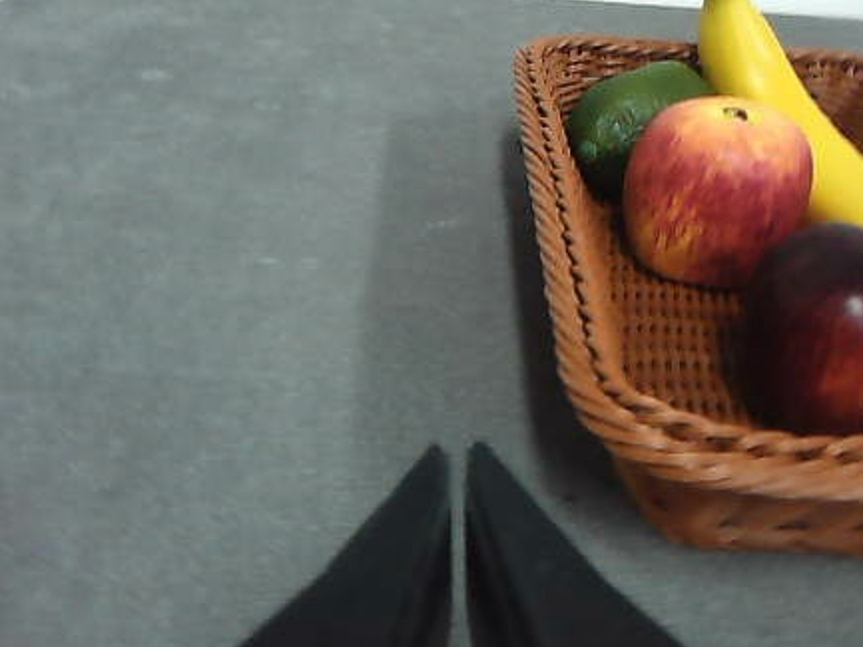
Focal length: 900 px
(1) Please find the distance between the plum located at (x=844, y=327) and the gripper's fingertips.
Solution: About 18.0 cm
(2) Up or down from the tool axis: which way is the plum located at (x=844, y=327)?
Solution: Down
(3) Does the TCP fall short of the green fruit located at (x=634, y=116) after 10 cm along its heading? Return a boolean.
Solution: True
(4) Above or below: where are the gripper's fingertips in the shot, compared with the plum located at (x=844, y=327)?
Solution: Below
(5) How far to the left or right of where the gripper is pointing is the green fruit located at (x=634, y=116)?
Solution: 7.3 cm to the right
